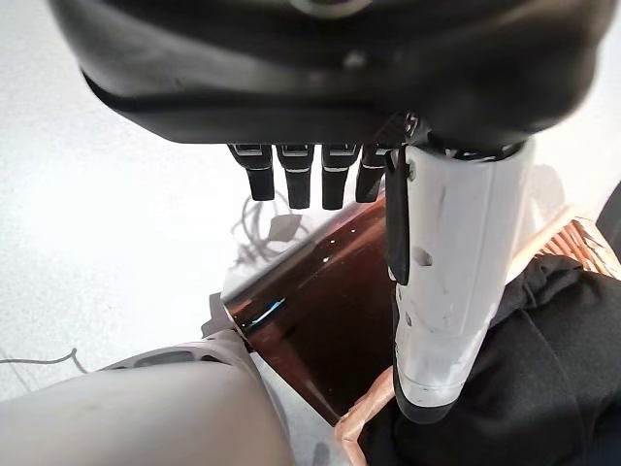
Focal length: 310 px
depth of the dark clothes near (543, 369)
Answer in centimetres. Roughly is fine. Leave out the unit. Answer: 21
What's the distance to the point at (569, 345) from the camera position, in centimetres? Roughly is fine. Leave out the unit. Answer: 22
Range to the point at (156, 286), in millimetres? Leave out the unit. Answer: 560
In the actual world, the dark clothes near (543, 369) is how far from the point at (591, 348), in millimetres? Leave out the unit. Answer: 44
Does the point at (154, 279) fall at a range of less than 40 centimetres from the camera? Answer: no
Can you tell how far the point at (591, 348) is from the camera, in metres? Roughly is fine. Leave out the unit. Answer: 0.22
